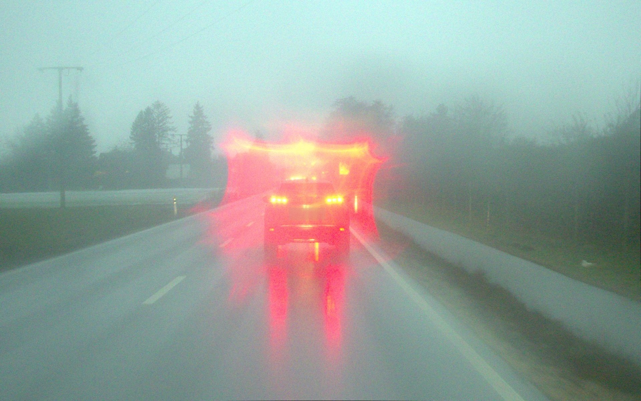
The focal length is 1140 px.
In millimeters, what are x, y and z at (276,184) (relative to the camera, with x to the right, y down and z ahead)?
(-801, -229, 22202)

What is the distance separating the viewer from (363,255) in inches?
876

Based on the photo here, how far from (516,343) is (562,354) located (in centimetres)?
47

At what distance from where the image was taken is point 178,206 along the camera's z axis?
53.5 meters

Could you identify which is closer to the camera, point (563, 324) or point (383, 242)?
point (563, 324)

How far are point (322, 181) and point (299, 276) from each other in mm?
1889

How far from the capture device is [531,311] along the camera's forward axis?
14323 millimetres

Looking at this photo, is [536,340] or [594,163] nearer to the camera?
[536,340]

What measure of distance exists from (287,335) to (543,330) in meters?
9.94

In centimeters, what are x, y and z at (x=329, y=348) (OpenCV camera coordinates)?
(20, 292, 2211)

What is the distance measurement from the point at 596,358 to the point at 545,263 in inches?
558

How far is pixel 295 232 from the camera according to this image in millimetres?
22177

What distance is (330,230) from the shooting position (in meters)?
22.2

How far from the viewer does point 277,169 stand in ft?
72.6

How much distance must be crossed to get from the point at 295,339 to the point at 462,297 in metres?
6.73

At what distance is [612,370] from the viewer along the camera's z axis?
31.8ft

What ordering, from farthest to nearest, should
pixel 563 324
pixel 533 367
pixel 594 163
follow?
pixel 594 163 > pixel 563 324 > pixel 533 367

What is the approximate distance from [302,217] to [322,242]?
629 millimetres

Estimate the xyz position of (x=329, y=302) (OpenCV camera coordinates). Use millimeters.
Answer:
(212, 2062, 22301)

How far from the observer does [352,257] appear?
2225 centimetres

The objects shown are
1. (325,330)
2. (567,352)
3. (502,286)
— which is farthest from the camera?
(325,330)

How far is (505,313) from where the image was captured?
14683 millimetres
